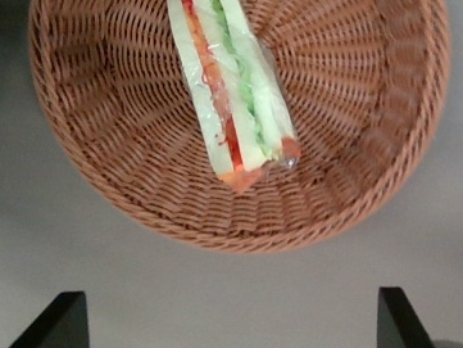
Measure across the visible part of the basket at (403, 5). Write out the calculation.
Real size ≈ 29.1 cm
Edge pixels: (30, 43), (449, 43)
Apparent size = 449 - 30 = 419 px
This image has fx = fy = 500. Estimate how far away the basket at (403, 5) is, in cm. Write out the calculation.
Depth = focal length × real size / apparent size = 500 × 29.1 / 419 = 34.7 cm
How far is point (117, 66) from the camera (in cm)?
39.2
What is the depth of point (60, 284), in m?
0.477
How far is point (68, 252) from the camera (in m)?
0.465
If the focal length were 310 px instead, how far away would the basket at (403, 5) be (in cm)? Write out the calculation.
Depth = focal length × real size / apparent size = 310 × 29.1 / 419 = 21.5 cm
